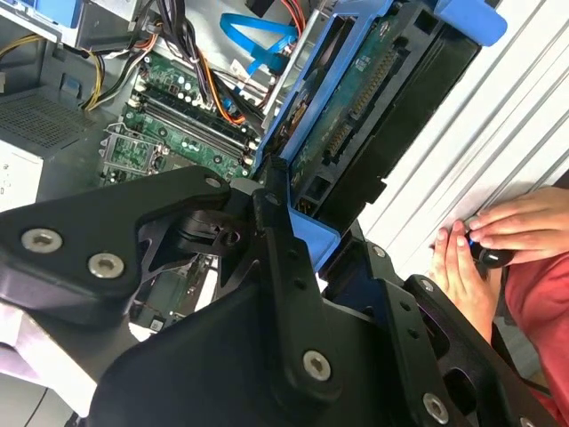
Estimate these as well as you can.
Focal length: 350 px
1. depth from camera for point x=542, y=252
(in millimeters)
453
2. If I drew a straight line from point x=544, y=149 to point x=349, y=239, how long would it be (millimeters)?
452
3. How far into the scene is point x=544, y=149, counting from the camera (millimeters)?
450
